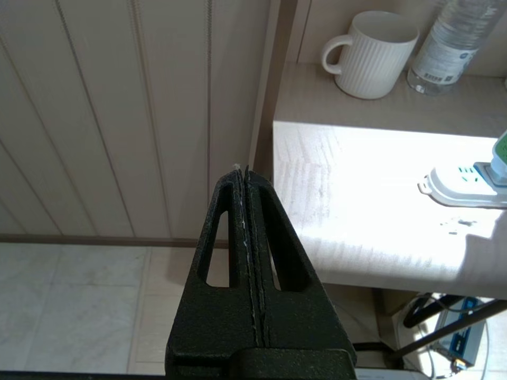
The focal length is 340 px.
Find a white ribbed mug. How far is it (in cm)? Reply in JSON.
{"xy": [370, 48], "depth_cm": 49.2}
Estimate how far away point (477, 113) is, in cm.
52.5
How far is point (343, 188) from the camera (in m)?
0.430
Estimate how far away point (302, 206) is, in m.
0.413
